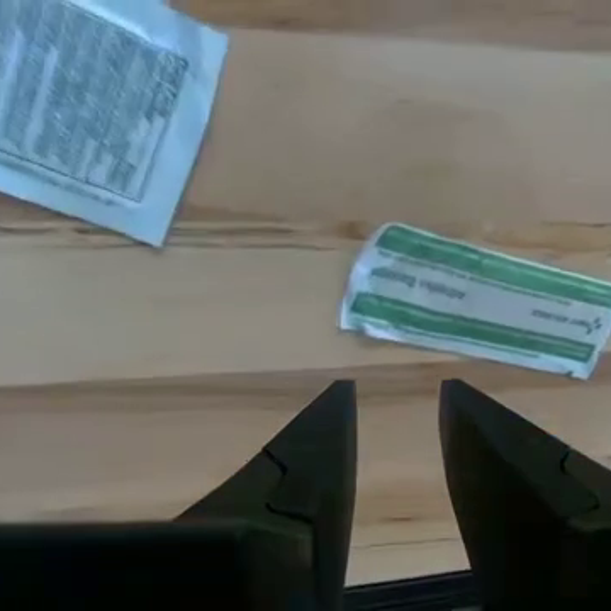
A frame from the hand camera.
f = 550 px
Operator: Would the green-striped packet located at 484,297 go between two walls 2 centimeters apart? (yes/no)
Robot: no
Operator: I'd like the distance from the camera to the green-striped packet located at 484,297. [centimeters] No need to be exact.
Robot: 16 centimeters
